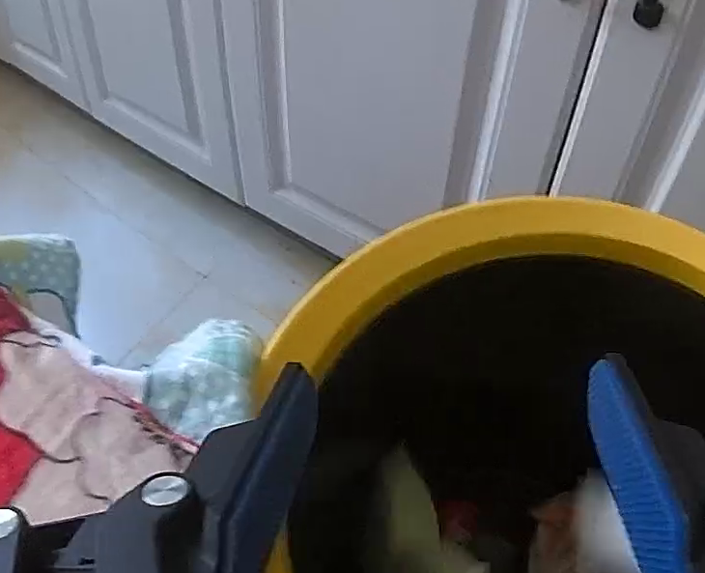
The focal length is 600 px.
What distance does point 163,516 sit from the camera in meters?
0.076

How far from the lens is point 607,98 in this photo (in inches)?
15.82

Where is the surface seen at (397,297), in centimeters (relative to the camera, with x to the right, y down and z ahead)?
(1.9, 0.4, 25.1)

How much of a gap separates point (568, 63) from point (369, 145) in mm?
245

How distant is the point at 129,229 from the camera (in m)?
0.936

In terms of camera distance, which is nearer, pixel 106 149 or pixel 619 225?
pixel 619 225

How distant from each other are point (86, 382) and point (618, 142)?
41.2cm

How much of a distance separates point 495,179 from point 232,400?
1.345 feet

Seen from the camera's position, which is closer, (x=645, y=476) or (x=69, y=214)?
(x=645, y=476)

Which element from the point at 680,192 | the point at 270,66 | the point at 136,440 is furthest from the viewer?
the point at 270,66

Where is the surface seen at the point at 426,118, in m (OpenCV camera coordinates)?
(0.066, -0.154, 0.529)

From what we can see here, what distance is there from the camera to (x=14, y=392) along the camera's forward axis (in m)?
0.147

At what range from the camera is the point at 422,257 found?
252 millimetres

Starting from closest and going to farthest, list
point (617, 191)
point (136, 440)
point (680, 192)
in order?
1. point (136, 440)
2. point (680, 192)
3. point (617, 191)

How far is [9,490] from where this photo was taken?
0.419 ft

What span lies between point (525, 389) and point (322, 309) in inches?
6.19

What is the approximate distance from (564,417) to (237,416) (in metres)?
0.236

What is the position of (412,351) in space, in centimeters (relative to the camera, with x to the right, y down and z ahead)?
(2.8, 3.0, 27.7)

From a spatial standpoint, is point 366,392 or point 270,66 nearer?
point 366,392

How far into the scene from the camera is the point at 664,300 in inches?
10.34

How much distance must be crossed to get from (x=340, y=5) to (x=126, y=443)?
0.457m

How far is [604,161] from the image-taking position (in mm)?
443

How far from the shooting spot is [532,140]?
47.5 cm
